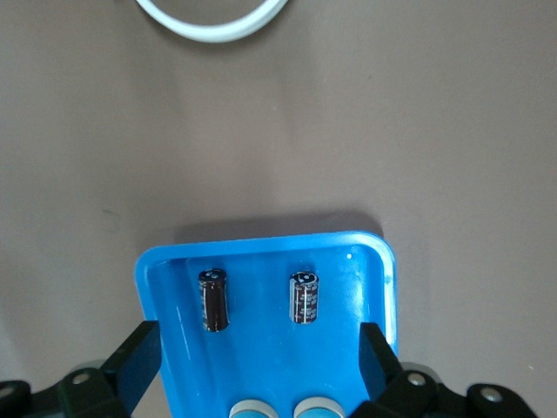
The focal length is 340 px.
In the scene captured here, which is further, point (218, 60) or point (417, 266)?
point (417, 266)

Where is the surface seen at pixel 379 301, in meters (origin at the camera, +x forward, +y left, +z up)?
(0.341, -0.100, -0.090)

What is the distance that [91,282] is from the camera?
39.2cm

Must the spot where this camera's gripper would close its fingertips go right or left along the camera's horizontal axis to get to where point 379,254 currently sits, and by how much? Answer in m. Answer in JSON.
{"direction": "right", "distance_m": 0.102}

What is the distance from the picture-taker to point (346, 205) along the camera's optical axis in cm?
33.9

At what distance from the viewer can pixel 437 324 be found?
0.369 m

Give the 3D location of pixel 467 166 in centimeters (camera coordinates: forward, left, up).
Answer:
(31.8, -17.7, 4.4)

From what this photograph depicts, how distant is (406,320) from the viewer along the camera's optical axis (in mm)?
370

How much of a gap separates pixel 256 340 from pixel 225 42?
31.8cm

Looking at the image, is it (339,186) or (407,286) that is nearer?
(339,186)

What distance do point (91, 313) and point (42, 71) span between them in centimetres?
27.1

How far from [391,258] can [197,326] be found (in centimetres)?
23.5

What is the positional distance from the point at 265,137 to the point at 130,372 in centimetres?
24.6

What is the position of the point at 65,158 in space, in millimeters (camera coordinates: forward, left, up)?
(350, 226, 57)

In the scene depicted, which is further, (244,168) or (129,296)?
(129,296)

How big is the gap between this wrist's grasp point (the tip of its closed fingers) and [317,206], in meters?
0.196

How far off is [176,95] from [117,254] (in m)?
0.189

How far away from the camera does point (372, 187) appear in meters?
0.332

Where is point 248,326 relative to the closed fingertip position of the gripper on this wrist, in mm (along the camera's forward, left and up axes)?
(225, 28, -70)

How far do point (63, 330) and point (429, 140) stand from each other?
0.472 meters

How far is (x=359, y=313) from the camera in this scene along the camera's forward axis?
0.371m

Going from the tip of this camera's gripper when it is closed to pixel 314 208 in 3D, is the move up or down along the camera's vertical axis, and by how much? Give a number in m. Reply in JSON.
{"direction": "up", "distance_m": 0.066}

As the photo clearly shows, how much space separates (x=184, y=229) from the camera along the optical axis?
1.189ft

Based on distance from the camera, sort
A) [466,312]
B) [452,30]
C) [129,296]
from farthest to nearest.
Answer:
[129,296] → [466,312] → [452,30]

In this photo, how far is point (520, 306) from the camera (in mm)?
354

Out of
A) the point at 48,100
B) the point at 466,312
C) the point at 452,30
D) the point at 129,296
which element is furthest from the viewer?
the point at 129,296

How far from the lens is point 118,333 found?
0.410 m
